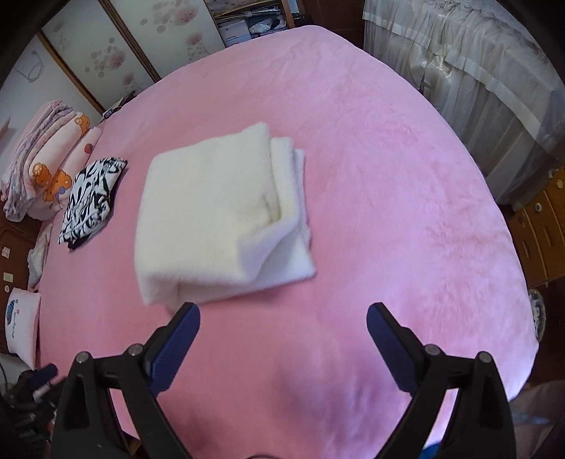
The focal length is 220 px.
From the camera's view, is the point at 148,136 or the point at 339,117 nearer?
the point at 339,117

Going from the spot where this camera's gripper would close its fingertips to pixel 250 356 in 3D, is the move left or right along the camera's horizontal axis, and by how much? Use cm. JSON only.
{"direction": "left", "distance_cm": 4.7}

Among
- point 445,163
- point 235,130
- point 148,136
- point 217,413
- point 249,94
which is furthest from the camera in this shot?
point 148,136

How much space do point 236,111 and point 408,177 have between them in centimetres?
45.7

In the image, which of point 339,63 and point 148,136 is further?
point 148,136

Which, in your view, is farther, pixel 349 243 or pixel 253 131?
pixel 253 131

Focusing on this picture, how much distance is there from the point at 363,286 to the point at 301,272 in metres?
0.086

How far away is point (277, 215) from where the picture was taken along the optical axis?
26.9 cm

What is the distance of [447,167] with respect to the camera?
0.291m

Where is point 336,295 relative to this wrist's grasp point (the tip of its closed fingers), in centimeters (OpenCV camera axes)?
(7.0, 3.4, 14.8)

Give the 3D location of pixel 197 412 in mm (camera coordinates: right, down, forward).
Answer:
(-141, 279, 254)

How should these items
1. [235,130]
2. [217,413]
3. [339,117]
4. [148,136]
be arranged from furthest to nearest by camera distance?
[148,136]
[235,130]
[339,117]
[217,413]

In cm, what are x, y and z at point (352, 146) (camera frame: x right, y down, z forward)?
(12.7, -17.6, 35.2)

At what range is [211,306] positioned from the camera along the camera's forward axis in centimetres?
31.4

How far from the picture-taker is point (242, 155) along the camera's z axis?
0.322 meters

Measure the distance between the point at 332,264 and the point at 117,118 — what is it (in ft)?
5.191

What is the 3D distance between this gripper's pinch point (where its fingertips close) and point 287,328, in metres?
0.169

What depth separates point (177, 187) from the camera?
0.324m

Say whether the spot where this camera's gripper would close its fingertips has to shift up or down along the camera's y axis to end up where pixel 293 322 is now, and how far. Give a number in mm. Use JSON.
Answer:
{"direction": "down", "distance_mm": 71}

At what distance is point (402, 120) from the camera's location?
34.8cm

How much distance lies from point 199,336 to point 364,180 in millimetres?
362

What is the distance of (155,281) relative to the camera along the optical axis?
0.846 ft

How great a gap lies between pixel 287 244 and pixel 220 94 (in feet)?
2.020

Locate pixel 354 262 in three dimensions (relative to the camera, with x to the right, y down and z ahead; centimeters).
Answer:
(9.8, 2.6, 28.6)

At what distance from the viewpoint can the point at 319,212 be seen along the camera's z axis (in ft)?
1.059

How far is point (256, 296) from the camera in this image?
0.304 meters

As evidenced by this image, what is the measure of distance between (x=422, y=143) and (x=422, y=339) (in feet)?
1.128
